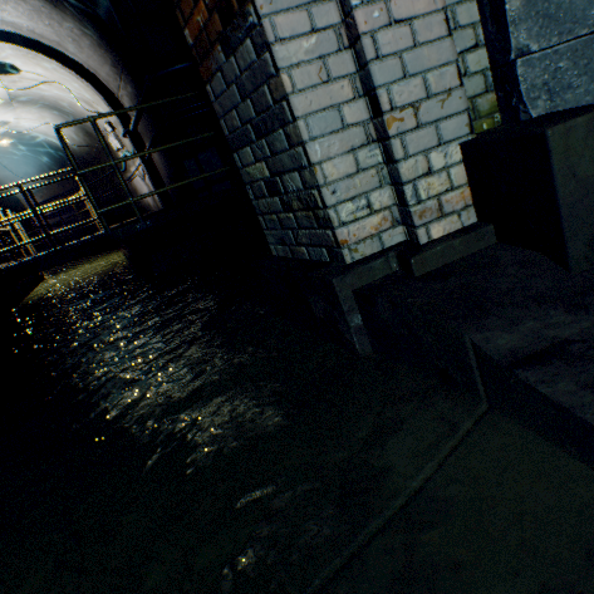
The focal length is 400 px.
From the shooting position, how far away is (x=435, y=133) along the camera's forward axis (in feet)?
4.94

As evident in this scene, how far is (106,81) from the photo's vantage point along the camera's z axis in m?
7.69

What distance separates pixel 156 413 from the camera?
2.49 m

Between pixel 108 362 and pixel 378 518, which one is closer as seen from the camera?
pixel 378 518

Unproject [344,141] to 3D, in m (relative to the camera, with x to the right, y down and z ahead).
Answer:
(0.20, -0.65, 1.61)

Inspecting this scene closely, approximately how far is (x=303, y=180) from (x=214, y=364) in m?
1.26

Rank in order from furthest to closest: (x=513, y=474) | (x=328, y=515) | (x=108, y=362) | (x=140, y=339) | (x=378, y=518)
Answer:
(x=140, y=339)
(x=108, y=362)
(x=328, y=515)
(x=378, y=518)
(x=513, y=474)

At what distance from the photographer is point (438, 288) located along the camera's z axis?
4.50ft

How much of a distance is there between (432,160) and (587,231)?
24.6 inches

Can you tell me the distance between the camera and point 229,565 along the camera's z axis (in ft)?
4.45

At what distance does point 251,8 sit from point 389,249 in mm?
1093

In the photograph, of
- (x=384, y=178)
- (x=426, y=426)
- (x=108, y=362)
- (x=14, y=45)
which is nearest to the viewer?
(x=426, y=426)

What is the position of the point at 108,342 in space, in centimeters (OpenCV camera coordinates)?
(-188, 43, 434)

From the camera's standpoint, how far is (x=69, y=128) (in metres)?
13.0

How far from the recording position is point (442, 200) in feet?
5.21

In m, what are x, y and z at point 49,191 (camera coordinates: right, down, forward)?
(-9.33, -4.10, 16.14)

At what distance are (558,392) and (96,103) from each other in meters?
11.3

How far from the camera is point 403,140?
1.50 m

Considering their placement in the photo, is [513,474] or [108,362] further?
[108,362]

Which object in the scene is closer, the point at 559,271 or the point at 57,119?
the point at 559,271

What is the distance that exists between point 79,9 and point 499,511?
24.2ft

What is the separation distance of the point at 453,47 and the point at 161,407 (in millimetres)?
2401

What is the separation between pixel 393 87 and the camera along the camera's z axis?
143 cm
